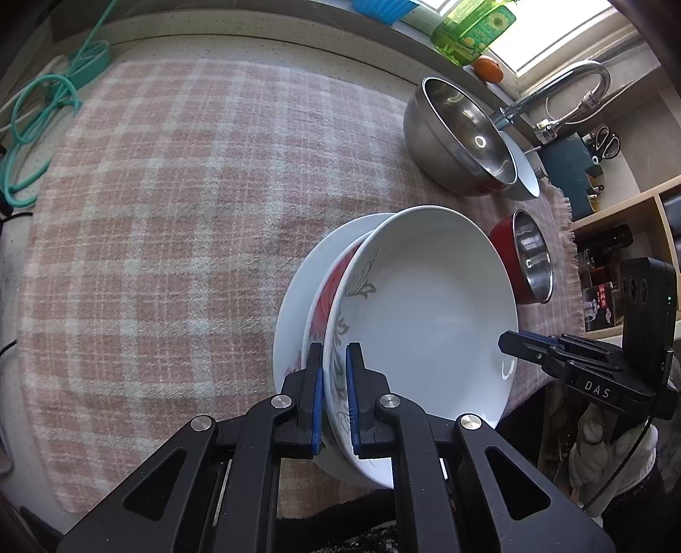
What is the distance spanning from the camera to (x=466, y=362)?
0.598 ft

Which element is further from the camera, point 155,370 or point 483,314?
point 483,314

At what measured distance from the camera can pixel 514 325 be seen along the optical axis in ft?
0.593

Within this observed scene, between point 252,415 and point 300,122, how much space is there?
0.228m

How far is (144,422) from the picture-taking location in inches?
4.41

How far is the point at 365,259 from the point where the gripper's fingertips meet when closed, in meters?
0.050

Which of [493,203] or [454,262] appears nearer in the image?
[454,262]

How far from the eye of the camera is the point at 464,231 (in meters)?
0.169

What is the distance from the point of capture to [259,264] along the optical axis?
162 millimetres

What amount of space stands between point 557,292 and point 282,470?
539 millimetres

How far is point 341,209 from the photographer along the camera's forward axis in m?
0.197

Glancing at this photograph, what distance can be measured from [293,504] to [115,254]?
210 millimetres

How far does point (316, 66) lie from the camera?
0.283 metres

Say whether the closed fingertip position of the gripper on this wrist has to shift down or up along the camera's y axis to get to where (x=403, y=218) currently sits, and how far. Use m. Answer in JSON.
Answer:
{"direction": "up", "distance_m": 0.072}

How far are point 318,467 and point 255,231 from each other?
0.169m

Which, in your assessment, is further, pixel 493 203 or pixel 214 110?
pixel 493 203

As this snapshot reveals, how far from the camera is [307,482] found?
143 mm

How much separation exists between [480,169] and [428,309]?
128mm

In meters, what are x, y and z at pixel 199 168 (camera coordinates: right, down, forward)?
(-0.098, -0.082, 0.157)

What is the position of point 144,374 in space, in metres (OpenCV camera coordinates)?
(-0.116, 0.056, 0.119)

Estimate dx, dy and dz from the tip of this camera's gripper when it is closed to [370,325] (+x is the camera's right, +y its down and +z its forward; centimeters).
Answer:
(2.0, -1.0, 1.8)

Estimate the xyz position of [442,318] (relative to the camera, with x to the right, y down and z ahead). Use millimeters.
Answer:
(78, 27, 180)

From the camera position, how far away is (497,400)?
0.537 ft

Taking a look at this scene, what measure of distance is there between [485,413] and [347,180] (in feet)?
0.719

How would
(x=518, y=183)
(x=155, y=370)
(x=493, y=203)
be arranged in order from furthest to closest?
(x=493, y=203), (x=518, y=183), (x=155, y=370)

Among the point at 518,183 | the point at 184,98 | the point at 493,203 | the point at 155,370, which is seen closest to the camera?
the point at 155,370

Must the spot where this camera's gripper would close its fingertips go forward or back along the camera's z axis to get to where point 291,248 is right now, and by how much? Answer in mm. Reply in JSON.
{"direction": "forward", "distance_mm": 44}
